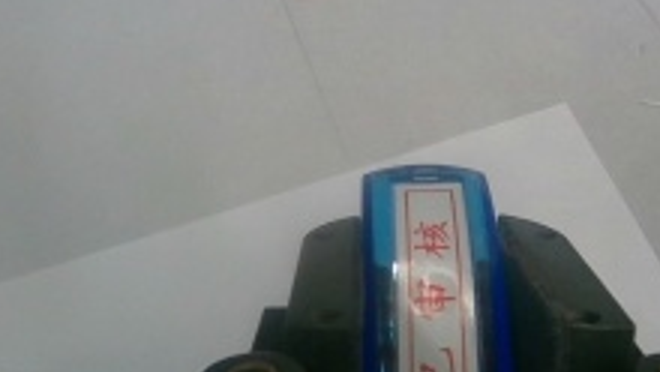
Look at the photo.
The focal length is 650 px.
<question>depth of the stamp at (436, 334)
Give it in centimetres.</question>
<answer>About 7.8 centimetres.</answer>
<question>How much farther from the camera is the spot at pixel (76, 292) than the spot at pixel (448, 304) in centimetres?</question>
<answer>About 7.4 centimetres.</answer>
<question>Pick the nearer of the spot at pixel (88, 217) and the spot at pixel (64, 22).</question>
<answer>The spot at pixel (88, 217).</answer>
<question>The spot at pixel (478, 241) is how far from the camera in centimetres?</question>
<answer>About 8.2 centimetres.</answer>
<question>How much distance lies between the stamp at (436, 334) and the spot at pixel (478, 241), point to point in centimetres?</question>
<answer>About 1.3 centimetres.</answer>
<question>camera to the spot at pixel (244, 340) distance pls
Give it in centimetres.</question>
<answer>About 14.3 centimetres.</answer>
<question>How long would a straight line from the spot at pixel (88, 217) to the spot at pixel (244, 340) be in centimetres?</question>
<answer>About 5.1 centimetres.</answer>
